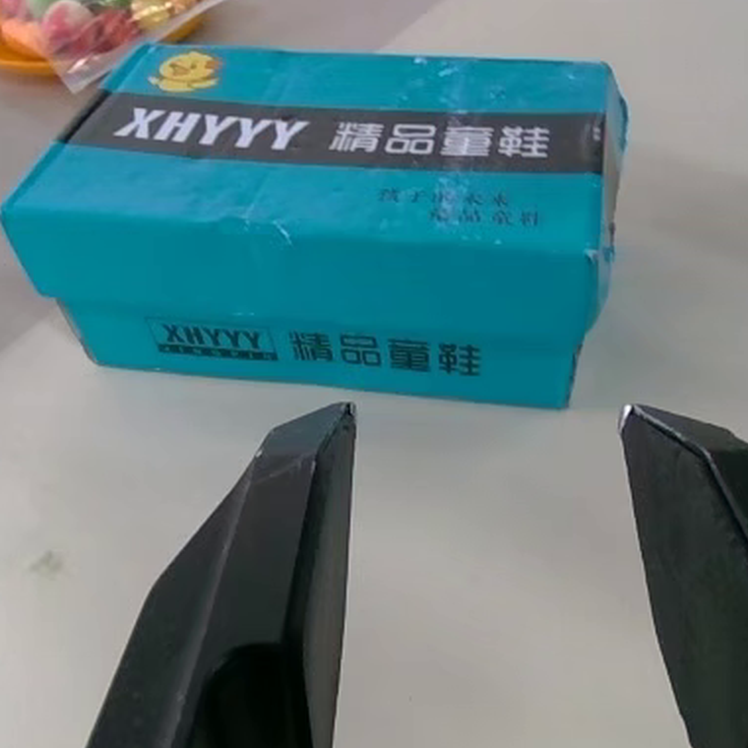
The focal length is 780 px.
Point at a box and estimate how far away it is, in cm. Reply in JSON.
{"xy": [380, 223], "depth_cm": 24.4}
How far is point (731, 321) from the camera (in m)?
0.329
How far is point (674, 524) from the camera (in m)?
0.084
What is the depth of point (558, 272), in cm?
23.8
